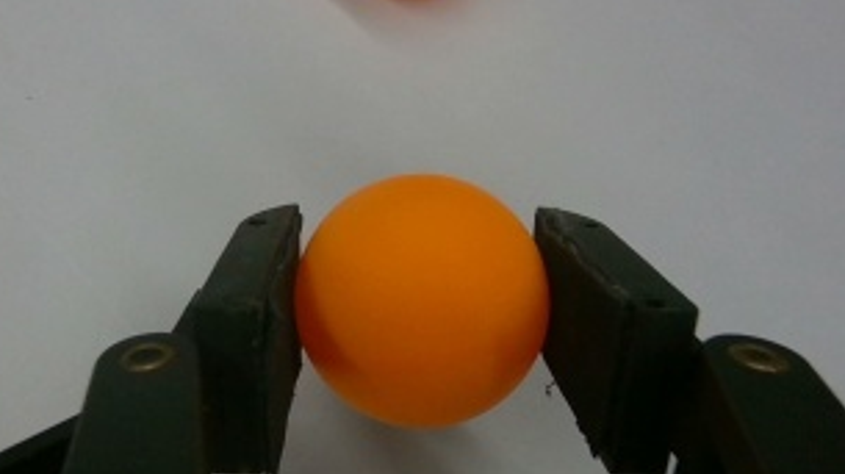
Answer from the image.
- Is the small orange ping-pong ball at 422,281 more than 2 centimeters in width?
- Yes.
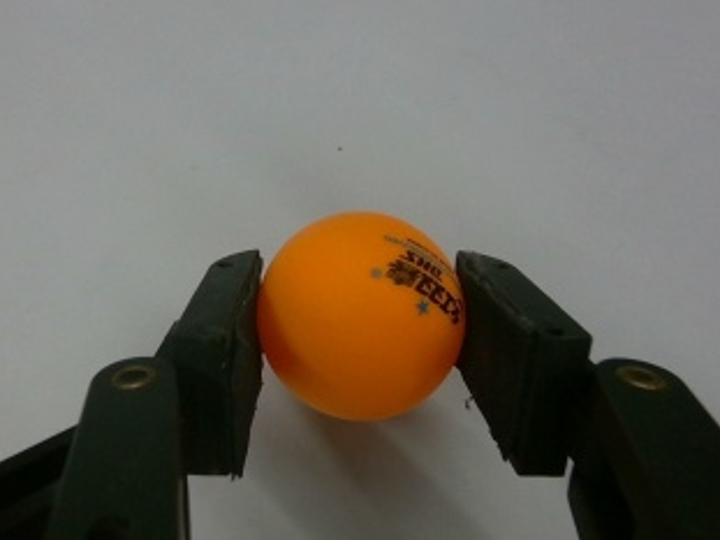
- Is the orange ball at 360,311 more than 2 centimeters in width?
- Yes.
